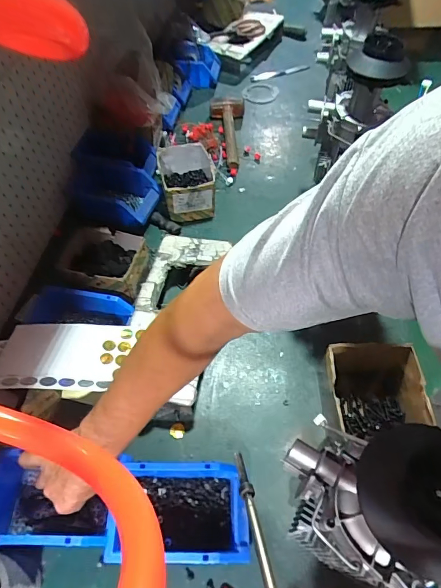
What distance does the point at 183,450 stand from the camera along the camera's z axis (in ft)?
2.00

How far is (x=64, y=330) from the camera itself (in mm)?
642

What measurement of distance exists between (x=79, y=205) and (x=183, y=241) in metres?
0.27

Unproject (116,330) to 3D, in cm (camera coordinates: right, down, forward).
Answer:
(-17.7, 6.2, 65.7)

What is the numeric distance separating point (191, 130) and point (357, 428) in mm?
876

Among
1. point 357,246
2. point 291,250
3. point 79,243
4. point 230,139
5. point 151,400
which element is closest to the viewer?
point 357,246

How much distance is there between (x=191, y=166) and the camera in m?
0.95

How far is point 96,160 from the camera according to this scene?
0.89 meters

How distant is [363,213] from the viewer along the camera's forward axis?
0.22 m

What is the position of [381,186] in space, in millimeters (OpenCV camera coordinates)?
(86, -57, 207)

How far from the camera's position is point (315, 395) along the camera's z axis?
655mm

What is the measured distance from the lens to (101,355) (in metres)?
0.62

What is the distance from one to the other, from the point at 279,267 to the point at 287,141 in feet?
2.88

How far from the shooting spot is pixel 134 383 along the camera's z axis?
41.8cm

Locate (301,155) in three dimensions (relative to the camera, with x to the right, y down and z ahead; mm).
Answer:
(212, -360, 1011)

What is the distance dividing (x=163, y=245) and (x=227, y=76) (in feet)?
2.67

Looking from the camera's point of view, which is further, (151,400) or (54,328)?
(54,328)

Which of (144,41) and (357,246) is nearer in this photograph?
(357,246)

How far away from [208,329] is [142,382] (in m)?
0.10

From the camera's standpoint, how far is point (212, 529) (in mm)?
533

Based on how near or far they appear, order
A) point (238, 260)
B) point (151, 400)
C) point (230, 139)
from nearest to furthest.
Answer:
point (238, 260), point (151, 400), point (230, 139)

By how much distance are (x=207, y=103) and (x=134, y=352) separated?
106.6cm

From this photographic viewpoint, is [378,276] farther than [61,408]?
No
